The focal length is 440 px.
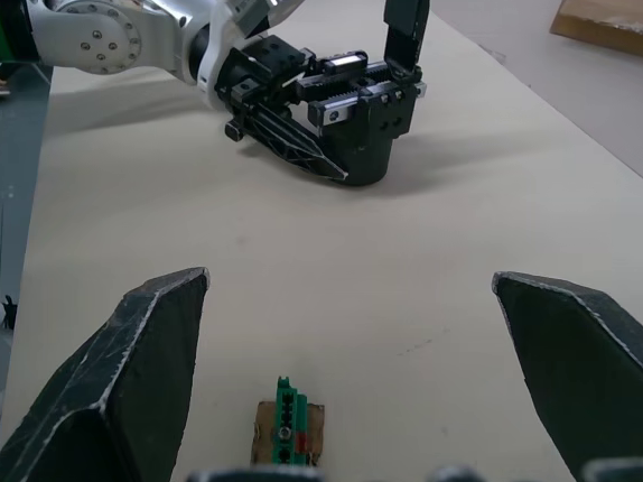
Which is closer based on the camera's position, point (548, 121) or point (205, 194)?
point (205, 194)

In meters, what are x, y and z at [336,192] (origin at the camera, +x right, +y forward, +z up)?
(0.010, 0.267, 0.030)

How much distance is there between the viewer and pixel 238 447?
16.7 cm

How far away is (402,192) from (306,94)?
0.082m

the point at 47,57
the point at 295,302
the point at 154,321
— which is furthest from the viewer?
the point at 47,57

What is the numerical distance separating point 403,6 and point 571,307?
195 millimetres

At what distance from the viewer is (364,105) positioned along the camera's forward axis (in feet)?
0.758

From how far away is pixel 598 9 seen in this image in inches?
16.52

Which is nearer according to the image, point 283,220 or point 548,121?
point 283,220

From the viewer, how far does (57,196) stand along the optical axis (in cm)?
25.8

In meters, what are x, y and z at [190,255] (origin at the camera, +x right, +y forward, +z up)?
(-0.067, 0.231, -0.007)

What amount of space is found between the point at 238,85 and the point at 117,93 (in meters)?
0.133

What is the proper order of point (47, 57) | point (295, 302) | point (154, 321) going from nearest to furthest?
point (154, 321) < point (295, 302) < point (47, 57)

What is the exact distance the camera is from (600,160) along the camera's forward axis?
0.301m

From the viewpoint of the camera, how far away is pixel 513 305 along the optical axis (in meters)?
0.096

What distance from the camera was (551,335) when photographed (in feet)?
0.267

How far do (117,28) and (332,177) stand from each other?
0.531 ft

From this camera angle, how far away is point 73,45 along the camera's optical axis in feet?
0.883

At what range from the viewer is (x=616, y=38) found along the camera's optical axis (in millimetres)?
416

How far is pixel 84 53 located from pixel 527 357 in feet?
0.987

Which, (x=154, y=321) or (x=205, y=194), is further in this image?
(x=205, y=194)

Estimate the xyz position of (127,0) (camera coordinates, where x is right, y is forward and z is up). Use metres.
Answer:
(-0.119, 0.266, 0.148)

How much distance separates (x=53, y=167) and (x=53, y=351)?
0.137 m
